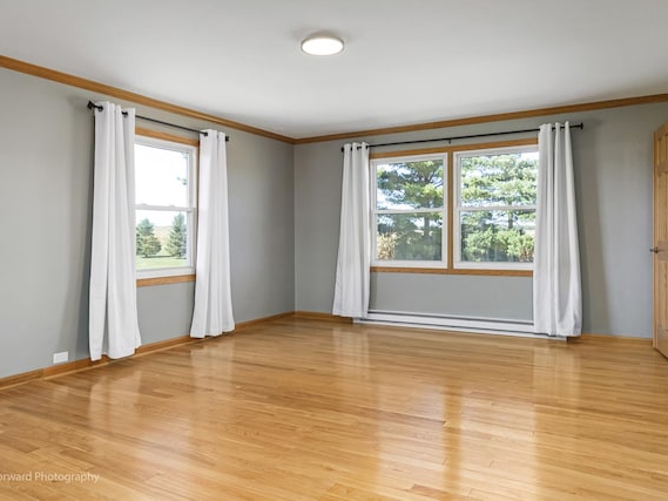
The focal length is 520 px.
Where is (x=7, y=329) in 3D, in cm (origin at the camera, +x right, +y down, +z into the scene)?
(-249, 60, 394)

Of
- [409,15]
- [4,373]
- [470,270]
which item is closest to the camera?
[409,15]

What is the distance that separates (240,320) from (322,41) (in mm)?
3830

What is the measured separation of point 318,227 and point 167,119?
2.65m

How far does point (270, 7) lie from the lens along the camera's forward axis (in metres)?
3.16

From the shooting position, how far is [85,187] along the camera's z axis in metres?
4.53

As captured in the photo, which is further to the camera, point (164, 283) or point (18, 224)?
point (164, 283)

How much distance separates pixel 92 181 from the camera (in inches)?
181

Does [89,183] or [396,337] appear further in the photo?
[396,337]

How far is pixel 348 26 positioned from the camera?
11.4 ft

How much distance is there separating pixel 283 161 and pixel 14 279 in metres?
4.00

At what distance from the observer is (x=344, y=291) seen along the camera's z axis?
6846 millimetres

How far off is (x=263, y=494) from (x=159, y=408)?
1.44 m

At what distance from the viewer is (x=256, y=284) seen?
22.2 feet

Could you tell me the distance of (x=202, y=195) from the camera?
5780mm

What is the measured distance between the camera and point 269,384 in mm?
4020

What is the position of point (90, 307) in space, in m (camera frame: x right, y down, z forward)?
(-2.08, 0.49, 4.43)

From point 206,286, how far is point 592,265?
4.15m

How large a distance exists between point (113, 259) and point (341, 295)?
3.14 m

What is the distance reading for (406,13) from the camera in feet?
10.7

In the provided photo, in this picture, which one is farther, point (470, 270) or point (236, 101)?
point (470, 270)

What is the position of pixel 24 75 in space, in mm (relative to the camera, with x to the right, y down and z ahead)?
(-2436, -1374, 4055)

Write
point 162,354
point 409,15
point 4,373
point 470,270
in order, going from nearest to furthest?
point 409,15 → point 4,373 → point 162,354 → point 470,270
